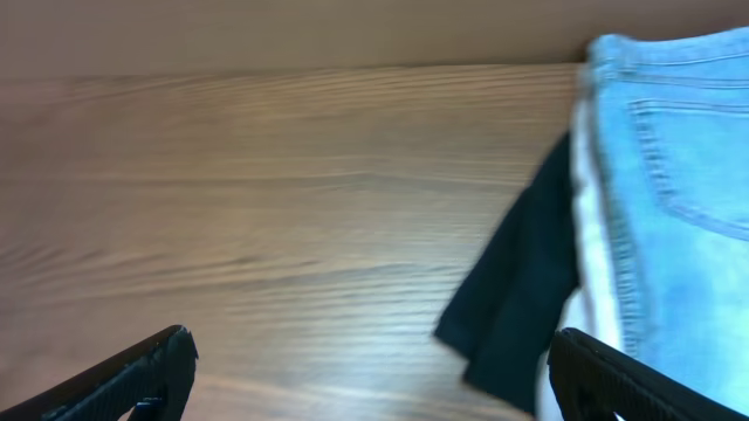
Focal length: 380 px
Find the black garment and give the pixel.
<514, 305>
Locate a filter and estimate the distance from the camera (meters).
I can't see the filter here.
